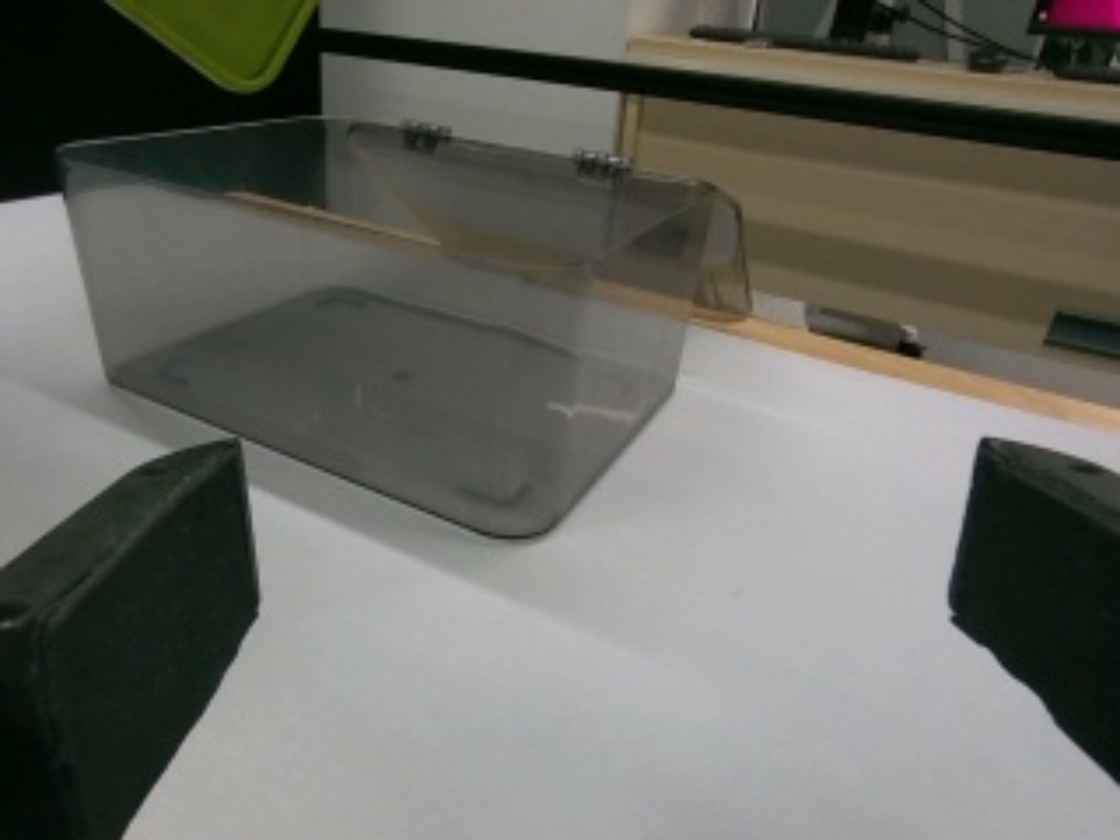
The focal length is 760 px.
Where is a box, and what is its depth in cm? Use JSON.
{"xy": [393, 351], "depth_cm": 24.8}
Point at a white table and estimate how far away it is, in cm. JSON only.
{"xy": [775, 579], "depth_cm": 25.6}
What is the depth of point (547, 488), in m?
0.256
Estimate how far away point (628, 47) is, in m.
1.403
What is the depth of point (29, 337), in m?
0.369
